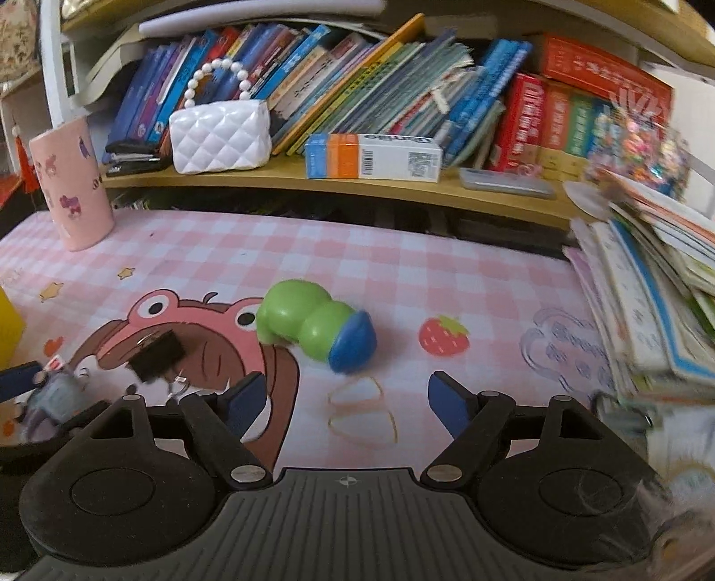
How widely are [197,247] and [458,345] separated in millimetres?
262

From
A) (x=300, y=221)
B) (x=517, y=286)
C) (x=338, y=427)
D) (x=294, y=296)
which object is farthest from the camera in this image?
(x=300, y=221)

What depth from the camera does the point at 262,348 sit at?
0.729ft

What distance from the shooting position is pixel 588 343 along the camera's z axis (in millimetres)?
222

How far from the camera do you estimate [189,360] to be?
0.21 meters

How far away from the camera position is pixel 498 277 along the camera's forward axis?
0.28m

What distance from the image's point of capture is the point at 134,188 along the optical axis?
0.43m

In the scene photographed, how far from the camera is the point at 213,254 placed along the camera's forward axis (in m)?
0.31

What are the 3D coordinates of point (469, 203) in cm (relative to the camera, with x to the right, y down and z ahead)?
(13.0, -9.9, 32.4)

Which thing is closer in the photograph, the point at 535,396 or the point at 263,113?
the point at 535,396

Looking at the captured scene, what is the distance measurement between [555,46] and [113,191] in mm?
664

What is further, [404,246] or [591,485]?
[404,246]

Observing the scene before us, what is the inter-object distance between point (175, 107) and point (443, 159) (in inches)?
14.69

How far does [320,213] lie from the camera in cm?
38.3

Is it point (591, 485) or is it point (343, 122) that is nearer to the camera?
point (591, 485)

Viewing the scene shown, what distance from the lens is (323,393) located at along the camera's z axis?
0.647 feet

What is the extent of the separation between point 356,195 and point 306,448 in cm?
29.0

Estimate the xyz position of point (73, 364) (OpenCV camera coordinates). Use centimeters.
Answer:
(-21.9, 5.4, 19.9)

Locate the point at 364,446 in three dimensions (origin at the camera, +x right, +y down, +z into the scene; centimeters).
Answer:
(1.1, 8.2, 17.1)

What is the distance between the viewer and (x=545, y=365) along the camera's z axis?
21.0cm

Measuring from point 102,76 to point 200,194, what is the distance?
26.6cm

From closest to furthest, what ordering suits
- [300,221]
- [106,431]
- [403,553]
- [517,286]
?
1. [403,553]
2. [106,431]
3. [517,286]
4. [300,221]

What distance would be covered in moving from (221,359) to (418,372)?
131 millimetres
